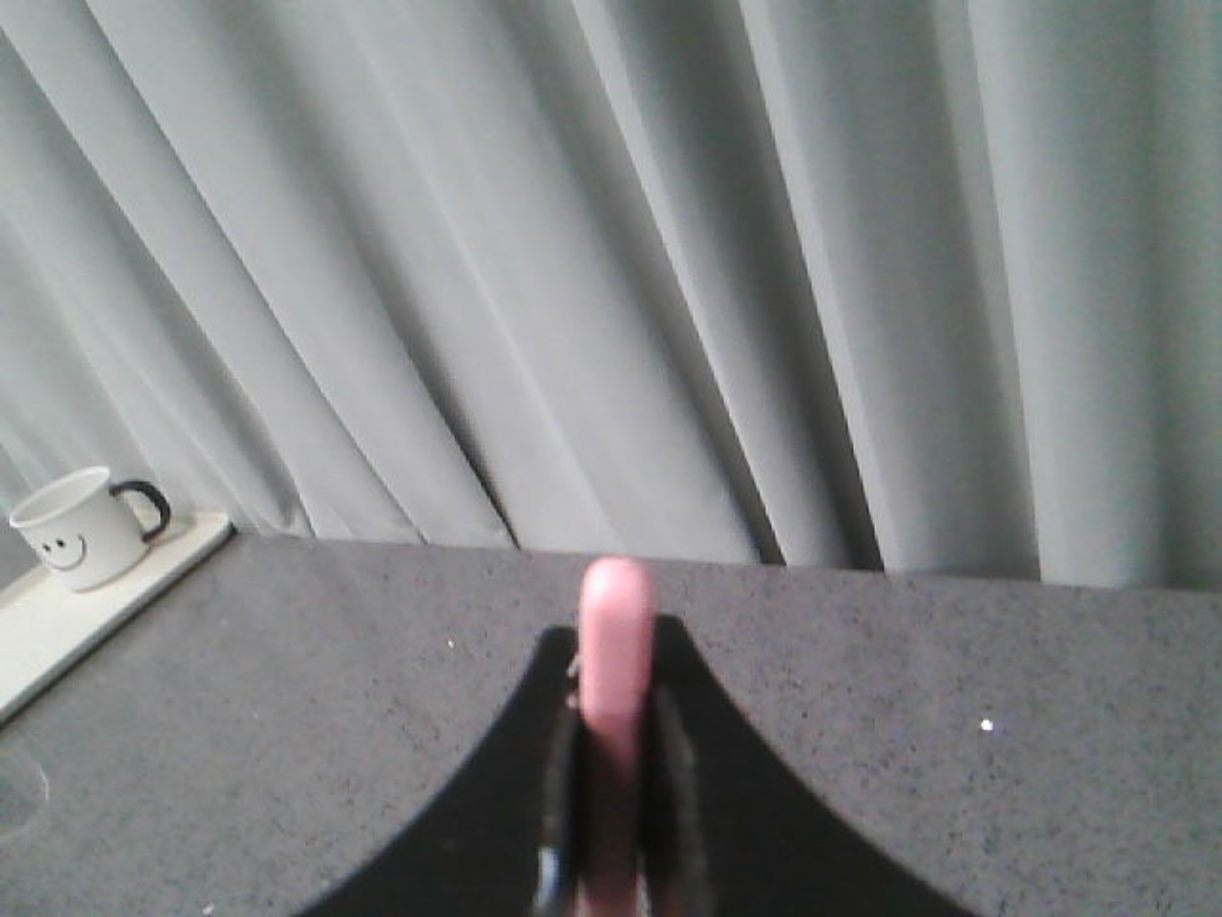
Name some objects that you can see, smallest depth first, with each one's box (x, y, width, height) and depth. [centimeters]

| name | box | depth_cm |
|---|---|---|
| gray curtain | [0, 0, 1222, 586] | 46.2 |
| white tray | [0, 512, 231, 210] | 85.8 |
| white smiley mug | [8, 466, 162, 126] | 88.5 |

